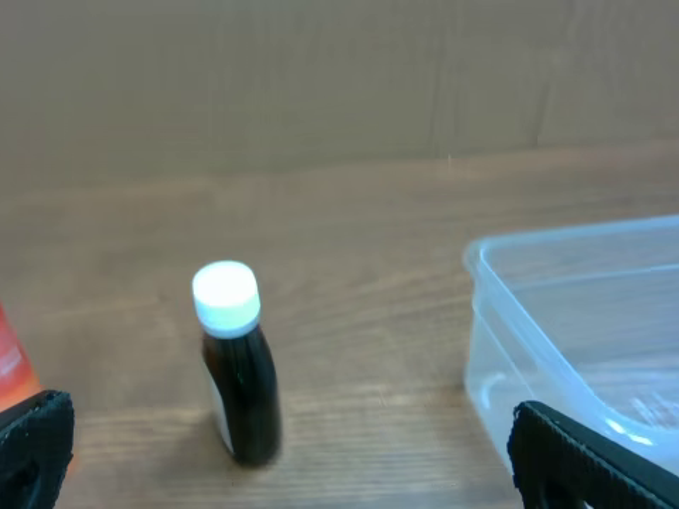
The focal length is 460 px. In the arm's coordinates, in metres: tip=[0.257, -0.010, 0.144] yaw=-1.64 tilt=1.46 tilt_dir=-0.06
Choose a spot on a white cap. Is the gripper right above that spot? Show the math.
White cap: pixel (224, 284)
Going straight down, the gripper lands: below the picture
Gap right in the picture ~ -0.032 m
Gap up in the picture ~ 0.107 m
Picture right, in the arm's axes = (cos(yaw), sin(yaw)) = (cos(-1.64), sin(-1.64)) = (-0.069, -0.998)
Picture up, in the arm's axes = (-sin(yaw), cos(yaw)) = (0.998, -0.069)
Move = gap right * picture right + gap up * picture up = -0.032 * (-0.069, -0.998) + 0.107 * (0.998, -0.069) = (0.109, 0.025) m
Target = tip + move = (0.257, -0.010) + (0.109, 0.025) = (0.366, 0.015) m
Length of the move = sqrt(0.109**2 + 0.025**2) = 0.112 m
Lined up (within 0.02 m)? 0.112 >= 0.02, so no
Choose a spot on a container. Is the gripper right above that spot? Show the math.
Container: pixel (607, 327)
Going straight down, the gripper lands: below the picture
Gap right in the picture ~ 0.193 m
Gap up in the picture ~ 0.156 m
Picture right, in the arm's axes = (cos(yaw), sin(yaw)) = (cos(-1.64), sin(-1.64)) = (-0.069, -0.998)
Picture up, in the arm's axes = (-sin(yaw), cos(yaw)) = (0.998, -0.069)
Move = gap right * picture right + gap up * picture up = 0.193 * (-0.069, -0.998) + 0.156 * (0.998, -0.069) = (0.142, -0.203) m
Target = tip + move = (0.257, -0.010) + (0.142, -0.203) = (0.399, -0.213) m
Length of the move = sqrt(0.142**2 + (-0.203)**2) = 0.248 m
Lined up (within 0.02 m)? 0.248 >= 0.02, so no
